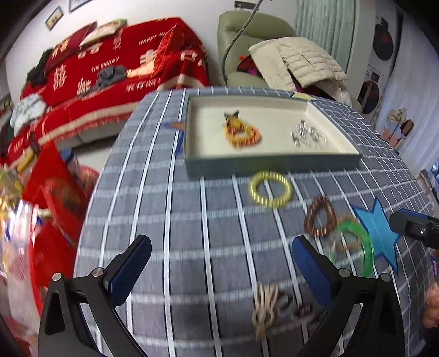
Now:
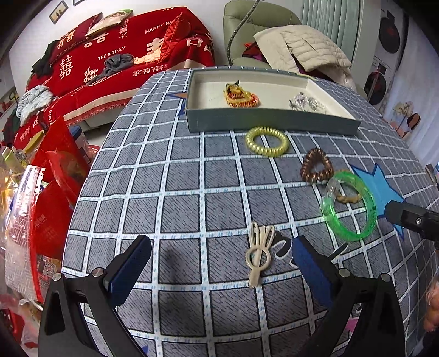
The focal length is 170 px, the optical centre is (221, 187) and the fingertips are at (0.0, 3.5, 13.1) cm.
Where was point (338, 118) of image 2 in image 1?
[342, 155]
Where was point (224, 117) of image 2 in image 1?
[225, 164]
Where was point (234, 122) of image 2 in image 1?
[236, 167]
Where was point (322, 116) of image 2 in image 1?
[325, 155]
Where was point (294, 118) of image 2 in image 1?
[298, 160]
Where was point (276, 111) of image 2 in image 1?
[281, 156]
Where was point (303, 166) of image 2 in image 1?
[307, 218]
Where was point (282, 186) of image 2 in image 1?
[285, 241]
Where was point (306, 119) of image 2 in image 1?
[309, 158]
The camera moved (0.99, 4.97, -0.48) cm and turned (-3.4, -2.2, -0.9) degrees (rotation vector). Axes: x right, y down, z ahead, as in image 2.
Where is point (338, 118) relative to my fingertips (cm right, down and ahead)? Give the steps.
Same point in image 1: (342, 155)
Lens distortion: too large to triangulate
Estimated depth ≈ 20.2 cm
Right of the camera ≈ 18.3 cm
Down from the camera ≈ -10.8 cm
Offset = (right, down, depth) − fingertips = (18.3, -10.8, 20.2) − (0.0, 3.5, 13.1) = (18.3, -14.3, 7.1) cm
Would closing now pinch that exact spot? no
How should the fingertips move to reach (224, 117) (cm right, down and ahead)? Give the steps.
Same point in image 1: (225, 164)
Lens distortion: too large to triangulate
Estimated depth ≈ 20.1 cm
Right of the camera ≈ 0.3 cm
Down from the camera ≈ -8.9 cm
Offset = (right, down, depth) − fingertips = (0.3, -8.9, 20.1) − (0.0, 3.5, 13.1) = (0.3, -12.4, 7.0) cm
Would closing now pinch that exact spot? no
